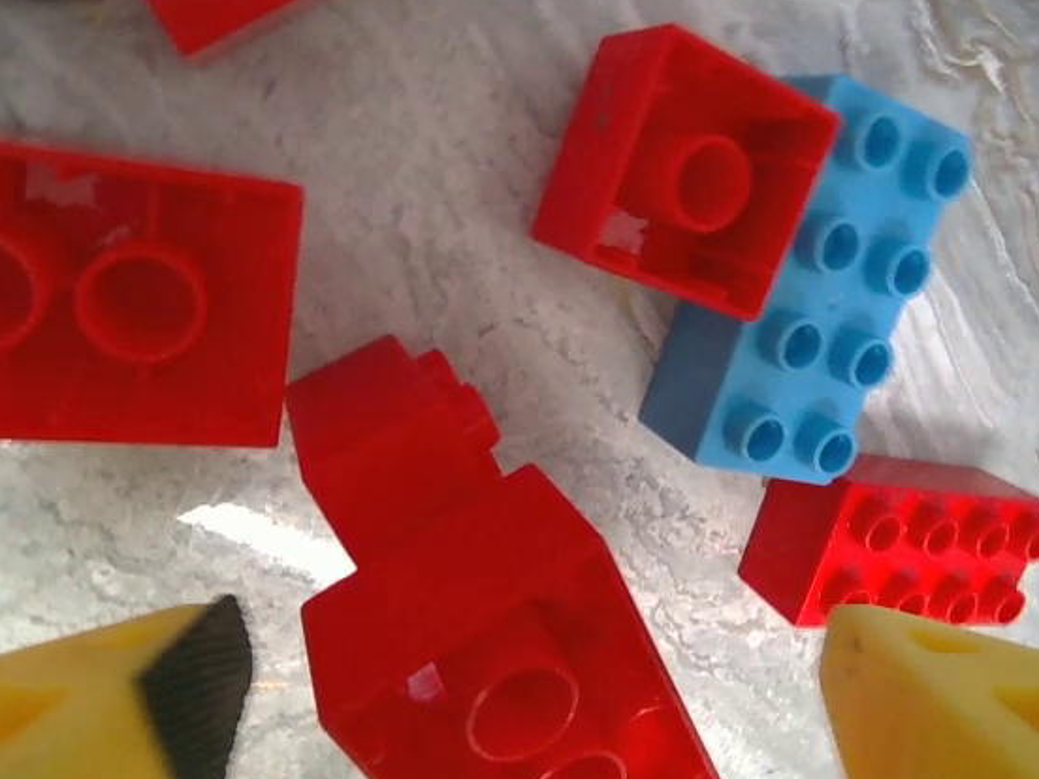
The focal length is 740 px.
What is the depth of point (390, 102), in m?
0.10
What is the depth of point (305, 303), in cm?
10.9
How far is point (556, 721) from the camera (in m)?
0.08
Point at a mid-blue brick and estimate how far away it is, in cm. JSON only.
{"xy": [761, 396], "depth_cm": 12.1}
